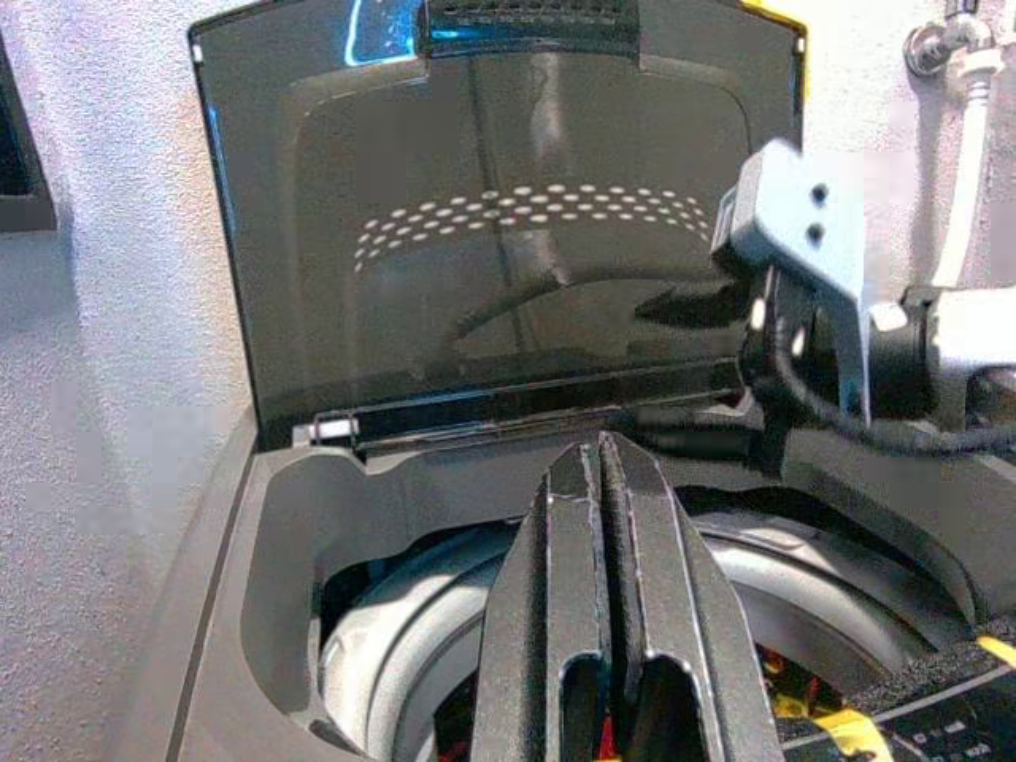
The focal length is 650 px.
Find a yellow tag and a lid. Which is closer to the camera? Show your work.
Yellow tag: pixel (851, 729), depth ≈ 20.6 cm
Lid: pixel (464, 183), depth ≈ 44.7 cm
Comparison: 20.6 < 44.7
Answer: yellow tag
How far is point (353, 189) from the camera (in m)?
0.428
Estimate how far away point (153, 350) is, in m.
0.558
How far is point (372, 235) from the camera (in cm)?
43.9
